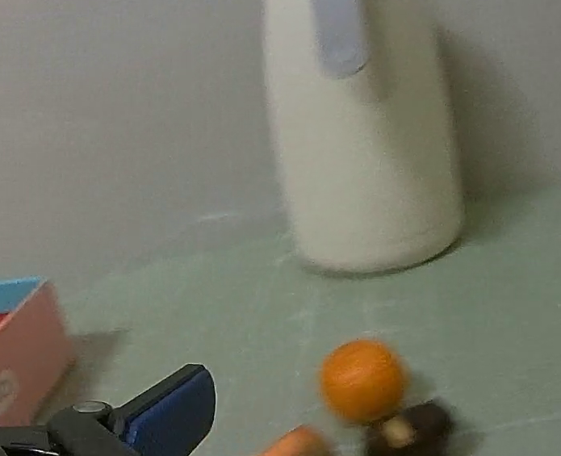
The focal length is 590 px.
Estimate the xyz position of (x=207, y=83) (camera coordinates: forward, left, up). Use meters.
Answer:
(0.546, 0.070, 0.132)

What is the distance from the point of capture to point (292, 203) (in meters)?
0.433

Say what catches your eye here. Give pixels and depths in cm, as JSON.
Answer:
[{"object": "dark round fruit", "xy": [408, 448], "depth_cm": 20.3}]

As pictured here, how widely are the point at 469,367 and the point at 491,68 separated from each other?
31.2 cm

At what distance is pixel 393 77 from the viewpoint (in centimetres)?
36.7

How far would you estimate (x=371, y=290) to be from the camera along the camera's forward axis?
1.279ft

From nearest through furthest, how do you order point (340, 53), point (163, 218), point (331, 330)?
point (340, 53) → point (331, 330) → point (163, 218)

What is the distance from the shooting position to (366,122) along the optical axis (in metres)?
0.373

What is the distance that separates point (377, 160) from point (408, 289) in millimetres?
85

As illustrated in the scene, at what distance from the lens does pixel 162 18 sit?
53.6 cm

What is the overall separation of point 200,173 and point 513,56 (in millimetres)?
307

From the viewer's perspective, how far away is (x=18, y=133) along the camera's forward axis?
0.600 meters

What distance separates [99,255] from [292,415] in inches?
15.69

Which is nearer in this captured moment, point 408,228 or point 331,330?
point 331,330

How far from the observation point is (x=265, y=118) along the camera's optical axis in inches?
21.45

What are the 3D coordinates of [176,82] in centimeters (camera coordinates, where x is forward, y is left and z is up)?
(55.2, 10.1, 13.4)

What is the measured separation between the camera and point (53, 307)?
365mm
